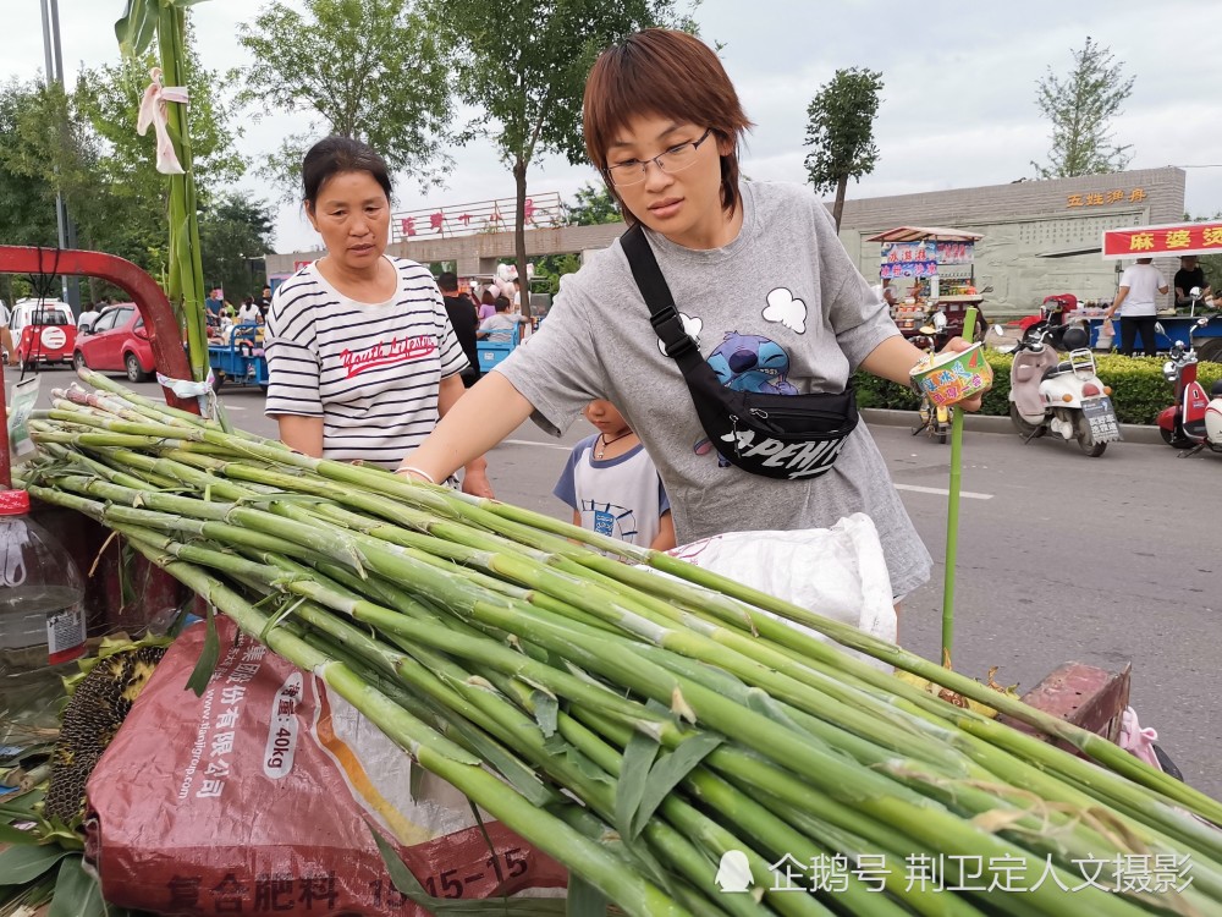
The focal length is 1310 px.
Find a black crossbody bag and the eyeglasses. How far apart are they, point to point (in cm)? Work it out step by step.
Black crossbody bag: at (744, 412), depth ≈ 176.5 cm
Eyeglasses: at (660, 160), depth ≈ 175.7 cm
Gap in the image plane ≈ 35.6 cm
Depth gap = 176.5 - 175.7 = 0.8 cm
Straight-line distance = √(gap in the image plane² + depth gap²) = √(35.6² + 0.8²) = 35.6 cm
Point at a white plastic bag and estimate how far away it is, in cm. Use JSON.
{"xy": [810, 571], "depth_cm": 146.8}
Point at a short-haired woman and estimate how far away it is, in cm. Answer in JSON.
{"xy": [724, 298], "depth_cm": 183.3}
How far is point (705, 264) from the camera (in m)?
1.846
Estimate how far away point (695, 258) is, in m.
1.847
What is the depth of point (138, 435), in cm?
175.5
